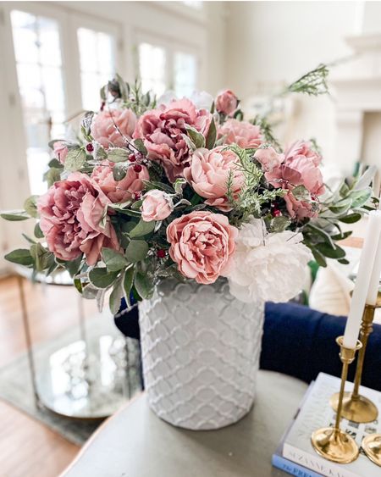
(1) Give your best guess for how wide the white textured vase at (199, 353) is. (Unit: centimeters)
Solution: Looks like 20.7cm.
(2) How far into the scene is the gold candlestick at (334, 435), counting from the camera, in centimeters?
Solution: The camera is 102.2cm from the gold candlestick at (334, 435).
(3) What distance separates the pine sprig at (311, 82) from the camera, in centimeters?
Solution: That's 110.1cm.
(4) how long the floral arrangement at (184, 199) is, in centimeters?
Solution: Maybe 56.1cm.
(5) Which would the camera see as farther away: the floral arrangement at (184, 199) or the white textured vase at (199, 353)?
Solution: Looks like the white textured vase.
